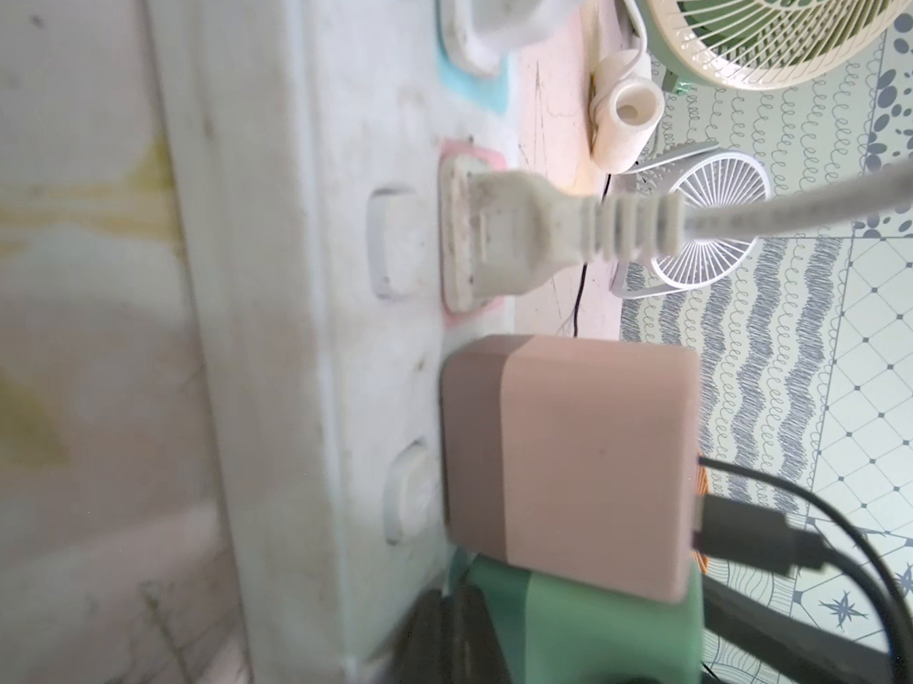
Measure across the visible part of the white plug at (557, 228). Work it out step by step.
True size ≈ 4.4 cm
Edges: (441, 234), (682, 222)
Apparent size = √((682 − 441)² + (234 − 222)²) = 241 px
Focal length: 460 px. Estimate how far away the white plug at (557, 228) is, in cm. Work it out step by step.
Distance from the camera = focal length × true size / apparent size = 460 × 4.4 / 241 = 8.4 cm
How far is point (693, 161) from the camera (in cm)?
43.0
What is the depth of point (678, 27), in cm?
34.2
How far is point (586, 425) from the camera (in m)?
0.087
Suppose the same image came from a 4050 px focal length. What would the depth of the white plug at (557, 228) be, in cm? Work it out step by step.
Distance from the camera = focal length × true size / apparent size = 4050 × 4.4 / 241 = 73.9 cm
